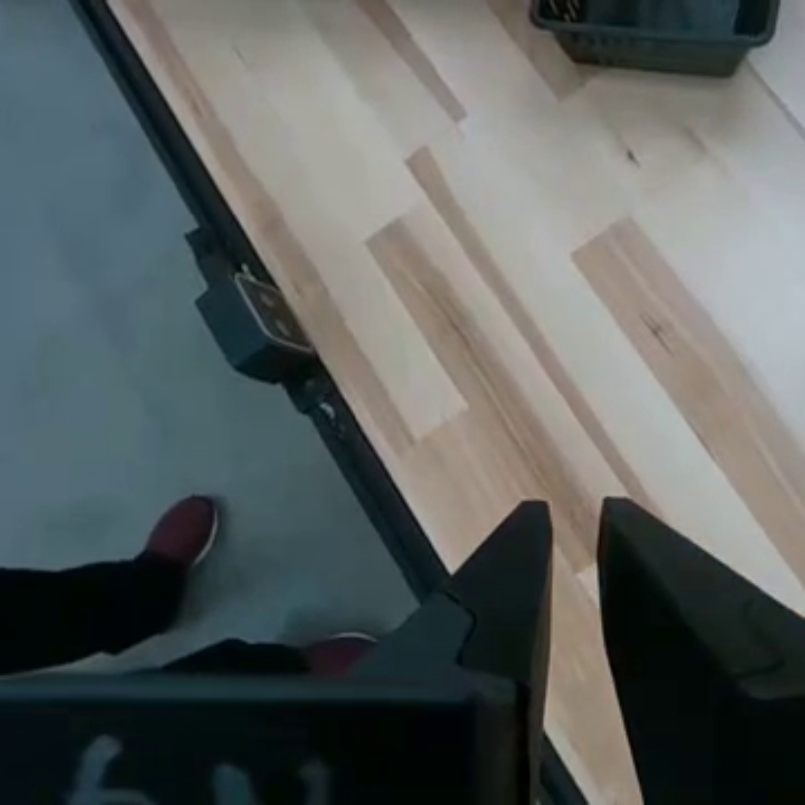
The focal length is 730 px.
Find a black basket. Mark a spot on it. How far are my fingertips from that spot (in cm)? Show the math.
Where the fingertips would meet: at (577, 531), depth ≈ 10.9 cm
Black basket: at (694, 52), depth ≈ 34.3 cm
Forward = object depth - fingertip depth = 34.3 - 10.9 = 23.4 cm
Right of the fingertips ≈ 7.8 cm
Down from the fingertips ≈ -18.6 cm
Total distance = sqrt(forward^2 + right^2 + down^2) = sqrt(23.4^2 + 7.8^2 + (-18.6)^2) = 30.9 cm
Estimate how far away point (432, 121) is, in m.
0.401
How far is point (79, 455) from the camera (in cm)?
140.3
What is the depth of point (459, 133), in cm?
39.8
